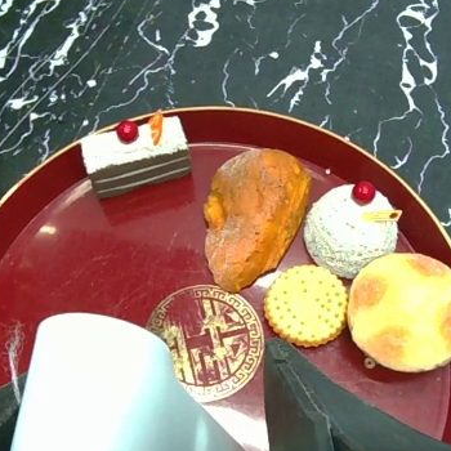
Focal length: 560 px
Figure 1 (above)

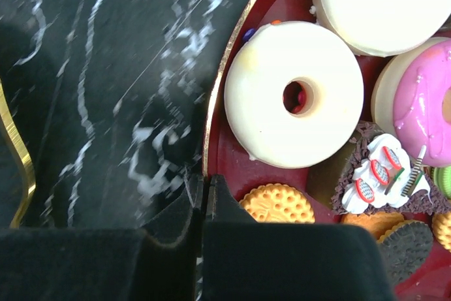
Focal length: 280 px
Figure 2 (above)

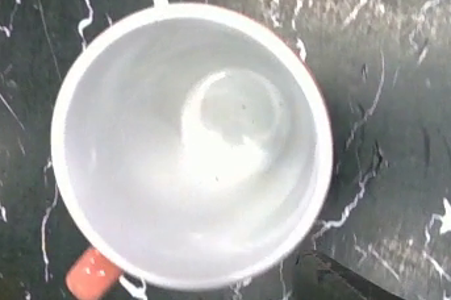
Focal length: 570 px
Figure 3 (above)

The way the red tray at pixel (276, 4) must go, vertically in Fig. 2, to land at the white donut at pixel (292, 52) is down.
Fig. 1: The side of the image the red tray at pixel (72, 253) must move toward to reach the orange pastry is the right.
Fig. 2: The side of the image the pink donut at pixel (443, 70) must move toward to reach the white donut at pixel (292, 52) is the left.
